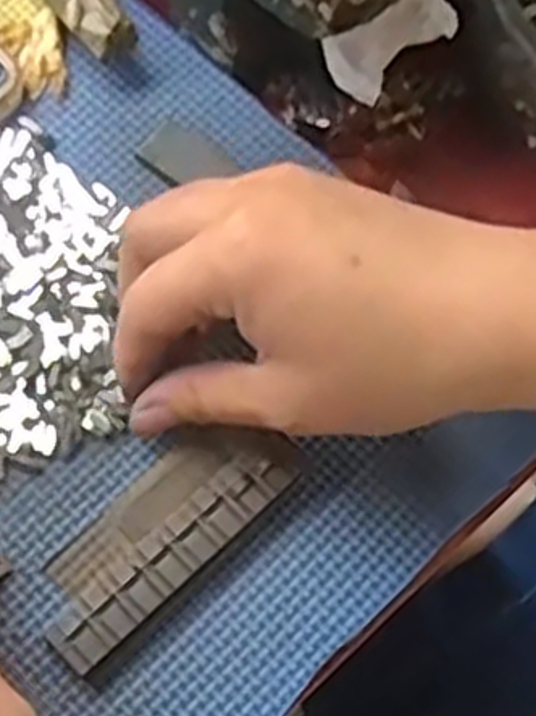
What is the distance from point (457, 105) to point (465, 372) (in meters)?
0.161

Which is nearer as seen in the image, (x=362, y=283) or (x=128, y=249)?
(x=362, y=283)

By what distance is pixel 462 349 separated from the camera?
11.21 inches

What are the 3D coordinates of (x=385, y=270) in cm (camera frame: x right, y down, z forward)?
(2.9, -2.1, 28.5)

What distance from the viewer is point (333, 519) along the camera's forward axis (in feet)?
1.115

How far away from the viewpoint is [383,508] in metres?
0.343

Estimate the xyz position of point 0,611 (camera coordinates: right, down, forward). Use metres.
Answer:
(-0.083, 0.078, 0.316)

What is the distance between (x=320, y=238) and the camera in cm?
28.6

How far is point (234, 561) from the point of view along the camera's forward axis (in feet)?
1.090

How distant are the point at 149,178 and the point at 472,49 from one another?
121 mm

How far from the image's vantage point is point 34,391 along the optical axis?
0.346m

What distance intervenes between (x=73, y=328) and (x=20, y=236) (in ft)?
0.121

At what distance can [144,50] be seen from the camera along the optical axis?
412mm

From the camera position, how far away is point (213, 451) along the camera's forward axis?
0.345 meters

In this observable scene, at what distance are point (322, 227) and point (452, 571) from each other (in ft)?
0.776

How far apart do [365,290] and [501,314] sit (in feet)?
0.114

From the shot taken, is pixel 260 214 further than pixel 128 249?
No

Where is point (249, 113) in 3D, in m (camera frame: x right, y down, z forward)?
(-0.008, -0.085, 0.405)

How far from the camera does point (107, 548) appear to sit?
1.072ft

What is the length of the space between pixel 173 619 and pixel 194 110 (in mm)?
185
